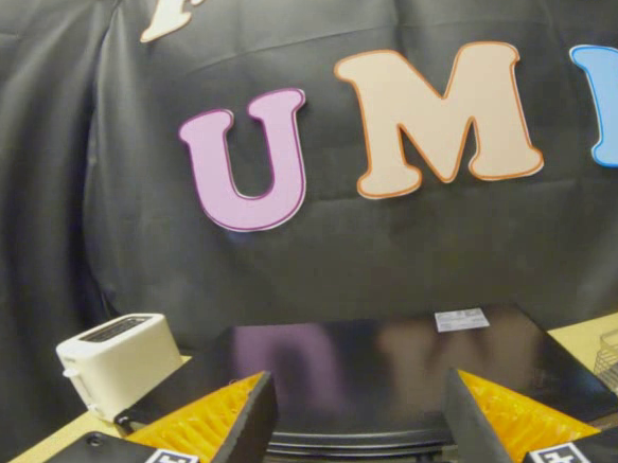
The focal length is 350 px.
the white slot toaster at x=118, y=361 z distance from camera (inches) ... 17.4
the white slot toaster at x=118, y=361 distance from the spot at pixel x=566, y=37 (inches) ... 41.7
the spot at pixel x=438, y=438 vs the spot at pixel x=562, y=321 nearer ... spot at pixel x=438, y=438
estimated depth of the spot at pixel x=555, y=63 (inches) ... 18.6
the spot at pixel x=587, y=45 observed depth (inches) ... 17.1
